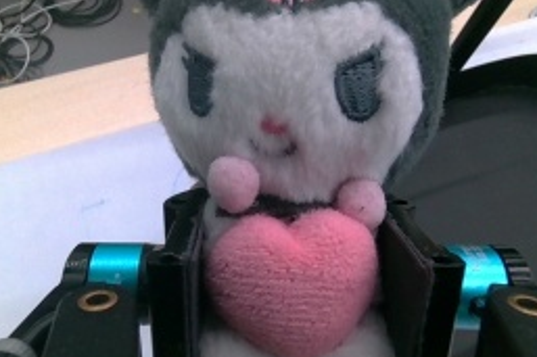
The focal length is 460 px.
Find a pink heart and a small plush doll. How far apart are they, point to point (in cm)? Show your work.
Pink heart: at (291, 272), depth ≈ 6.7 cm
Small plush doll: at (299, 38), depth ≈ 6.0 cm
Difference across the image ≈ 3.2 cm
Depth difference = 6.7 − 6.0 = 0.7 cm
Distance = √(difference across the image² + depth difference²) = √(3.2² + 0.7²) = 3.3 cm
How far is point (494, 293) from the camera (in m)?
0.07
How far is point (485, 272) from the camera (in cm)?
8.0
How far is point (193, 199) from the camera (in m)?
0.09
